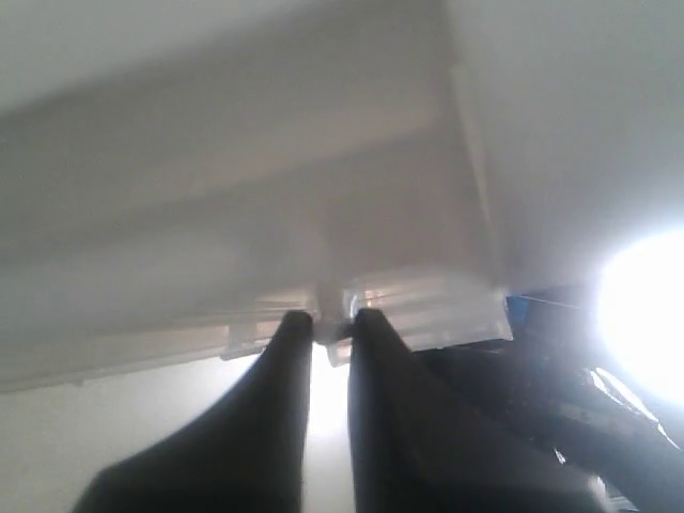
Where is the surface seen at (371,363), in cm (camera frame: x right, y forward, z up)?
(0.6, 9.3, -2.3)

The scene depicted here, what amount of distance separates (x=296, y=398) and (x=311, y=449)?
1.457 feet

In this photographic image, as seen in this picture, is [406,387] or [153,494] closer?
[153,494]

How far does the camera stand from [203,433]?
0.227 ft

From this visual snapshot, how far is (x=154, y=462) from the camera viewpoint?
0.201ft

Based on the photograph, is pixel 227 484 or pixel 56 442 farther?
pixel 56 442

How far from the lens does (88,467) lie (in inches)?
10.40

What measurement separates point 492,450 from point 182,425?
31.8cm

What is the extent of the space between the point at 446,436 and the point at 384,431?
1.3 cm

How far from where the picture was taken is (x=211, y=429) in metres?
0.07

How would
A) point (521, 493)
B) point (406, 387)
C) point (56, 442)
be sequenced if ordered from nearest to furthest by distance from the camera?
point (521, 493), point (406, 387), point (56, 442)

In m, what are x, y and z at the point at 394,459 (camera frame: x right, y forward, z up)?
(0.007, 0.067, -0.029)

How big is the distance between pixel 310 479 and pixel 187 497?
0.48m

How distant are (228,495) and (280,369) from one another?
1.49 inches

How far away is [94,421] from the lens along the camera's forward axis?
0.900 ft

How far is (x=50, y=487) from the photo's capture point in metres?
0.24

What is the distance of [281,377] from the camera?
87mm

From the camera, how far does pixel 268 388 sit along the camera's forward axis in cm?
8.3

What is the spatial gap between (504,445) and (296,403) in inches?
1.55

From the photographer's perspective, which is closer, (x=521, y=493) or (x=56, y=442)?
(x=521, y=493)

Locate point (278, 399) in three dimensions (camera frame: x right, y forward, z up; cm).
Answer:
(-0.9, 8.0, -2.5)

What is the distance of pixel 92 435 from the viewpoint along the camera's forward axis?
0.27 metres

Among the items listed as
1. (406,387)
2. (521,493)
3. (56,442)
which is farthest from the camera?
(56,442)
